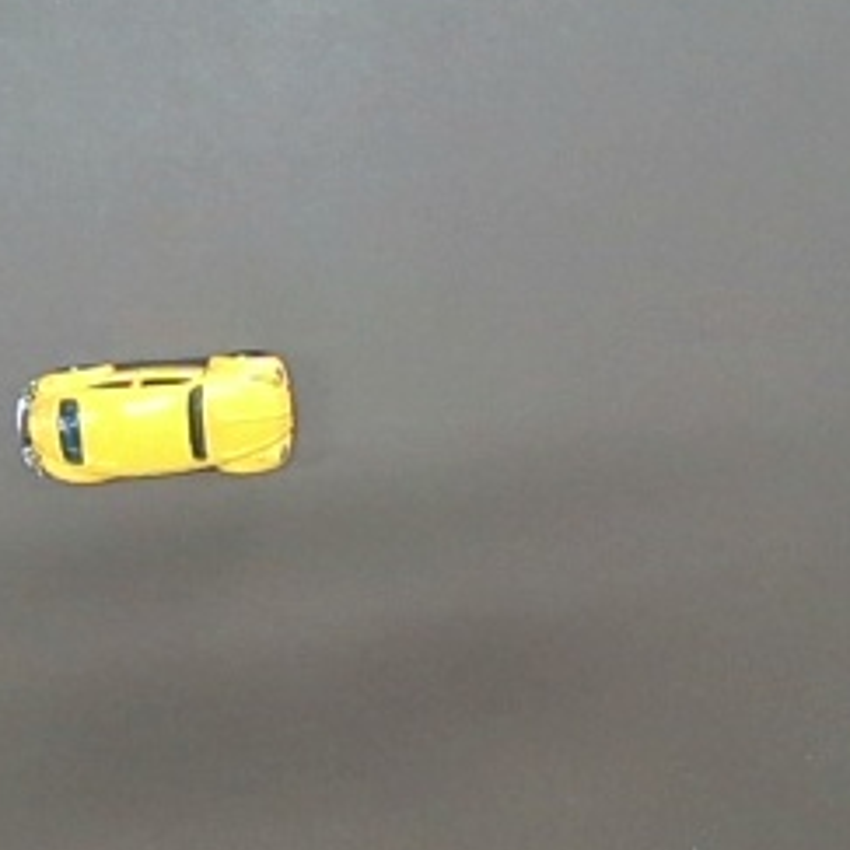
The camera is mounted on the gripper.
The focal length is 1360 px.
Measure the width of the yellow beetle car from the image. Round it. Approximately 2 in.
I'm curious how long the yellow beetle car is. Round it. Approximately 4 in.
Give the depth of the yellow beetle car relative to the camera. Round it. Close to 21 in.
